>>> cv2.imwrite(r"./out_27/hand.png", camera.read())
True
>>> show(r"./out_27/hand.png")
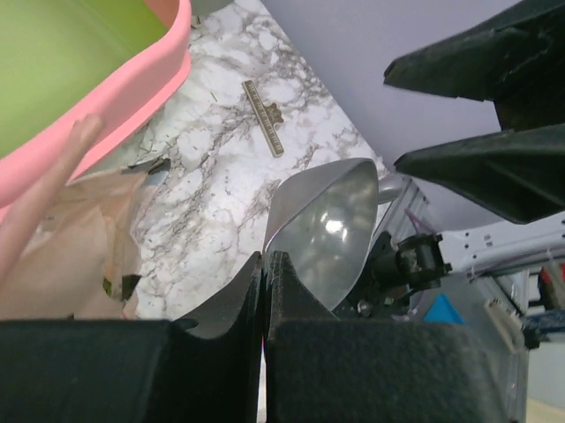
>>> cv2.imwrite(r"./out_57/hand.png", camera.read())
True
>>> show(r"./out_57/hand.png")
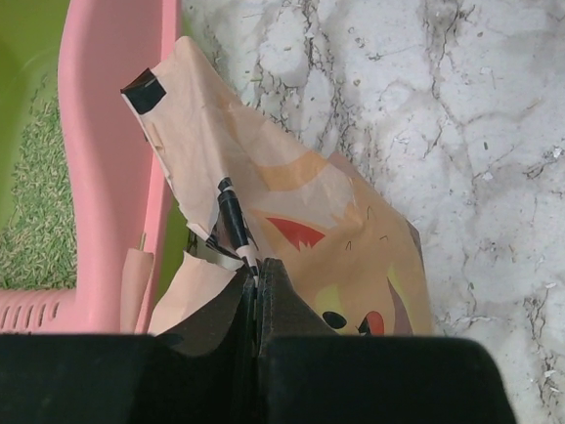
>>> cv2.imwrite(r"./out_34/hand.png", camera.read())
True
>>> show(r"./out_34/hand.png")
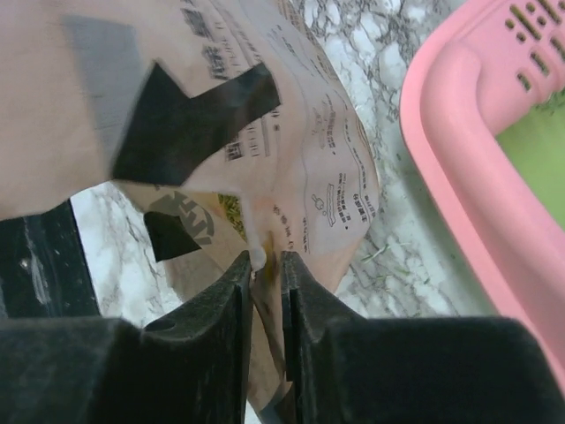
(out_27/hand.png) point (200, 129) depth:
21 inches
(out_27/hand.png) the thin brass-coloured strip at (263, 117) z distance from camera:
24 inches
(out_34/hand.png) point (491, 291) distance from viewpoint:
8 inches
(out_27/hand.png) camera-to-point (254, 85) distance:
25 inches
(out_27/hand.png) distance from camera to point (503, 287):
38 inches
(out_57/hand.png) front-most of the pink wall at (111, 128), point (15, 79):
the pink wall at (111, 128)
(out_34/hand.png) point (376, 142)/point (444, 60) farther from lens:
point (376, 142)
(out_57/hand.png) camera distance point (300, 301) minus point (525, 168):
-7 inches
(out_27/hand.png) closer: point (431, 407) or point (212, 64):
point (431, 407)
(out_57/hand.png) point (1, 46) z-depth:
16 inches
